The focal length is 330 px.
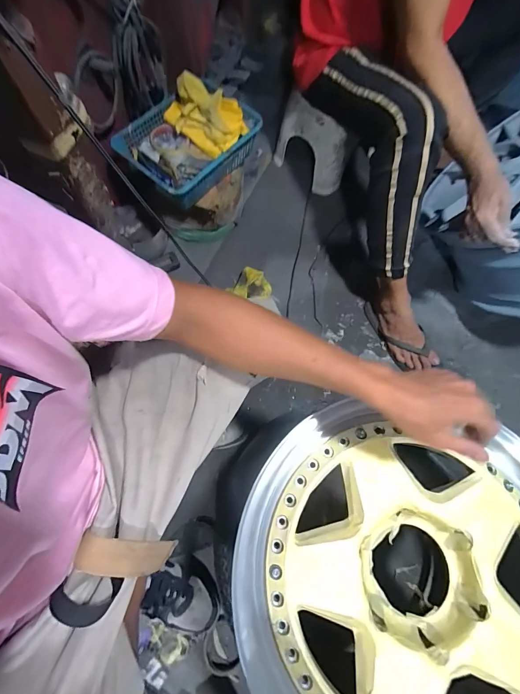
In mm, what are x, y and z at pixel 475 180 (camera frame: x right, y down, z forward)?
(381, -294, 580)

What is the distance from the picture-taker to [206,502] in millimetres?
733

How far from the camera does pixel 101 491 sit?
0.387 m

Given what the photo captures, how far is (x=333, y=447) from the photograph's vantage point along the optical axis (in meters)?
0.473

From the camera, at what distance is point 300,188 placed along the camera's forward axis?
106.1 cm

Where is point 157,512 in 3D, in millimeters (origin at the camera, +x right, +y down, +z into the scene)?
(-131, 211, 418)

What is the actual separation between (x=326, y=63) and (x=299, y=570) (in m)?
0.951

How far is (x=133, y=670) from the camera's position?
0.410m

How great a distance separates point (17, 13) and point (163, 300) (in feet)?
0.930

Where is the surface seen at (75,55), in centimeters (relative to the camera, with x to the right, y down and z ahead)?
(-33.7, -53.0, 59.1)

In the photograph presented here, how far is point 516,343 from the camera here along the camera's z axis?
36.03 inches

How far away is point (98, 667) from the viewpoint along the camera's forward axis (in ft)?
1.195

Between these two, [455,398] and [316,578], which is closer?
[455,398]

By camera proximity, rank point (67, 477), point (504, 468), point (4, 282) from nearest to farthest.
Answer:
point (4, 282), point (67, 477), point (504, 468)

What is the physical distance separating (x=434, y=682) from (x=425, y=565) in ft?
1.171

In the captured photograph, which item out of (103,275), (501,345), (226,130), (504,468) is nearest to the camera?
(103,275)

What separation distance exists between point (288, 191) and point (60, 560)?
1.043 m

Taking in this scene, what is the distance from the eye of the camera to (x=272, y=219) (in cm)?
99.3

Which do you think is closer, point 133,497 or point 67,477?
point 67,477

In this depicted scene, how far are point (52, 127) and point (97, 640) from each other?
1.885 ft

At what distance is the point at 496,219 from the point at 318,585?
0.635 metres

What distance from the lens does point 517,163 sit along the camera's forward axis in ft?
2.439

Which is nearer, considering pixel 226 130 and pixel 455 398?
pixel 455 398
